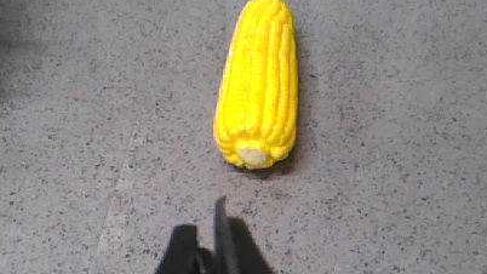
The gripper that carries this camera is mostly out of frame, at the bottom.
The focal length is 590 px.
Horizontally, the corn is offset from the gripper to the right.
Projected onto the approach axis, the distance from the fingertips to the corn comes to 0.230 m.
